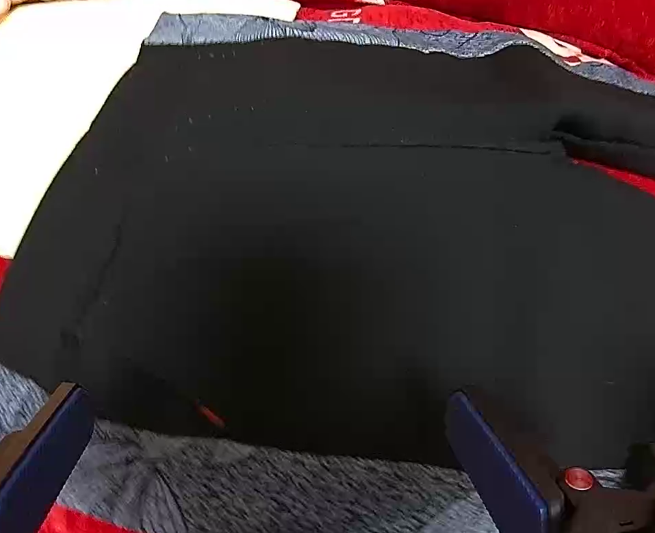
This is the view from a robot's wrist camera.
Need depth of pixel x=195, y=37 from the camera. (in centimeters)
Pixel x=195, y=37 sits about 28.5 centimeters away.
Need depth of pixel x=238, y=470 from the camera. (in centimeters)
Pixel x=238, y=470 sits about 12.5 centimeters away.
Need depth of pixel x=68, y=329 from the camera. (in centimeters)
Pixel x=68, y=329 sits about 15.7 centimeters away.
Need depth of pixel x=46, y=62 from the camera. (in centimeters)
Pixel x=46, y=62 sits about 28.6 centimeters away.
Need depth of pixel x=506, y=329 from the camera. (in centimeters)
Pixel x=506, y=329 sits about 15.0 centimeters away.
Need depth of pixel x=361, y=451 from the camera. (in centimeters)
Pixel x=361, y=451 sits about 12.8 centimeters away.
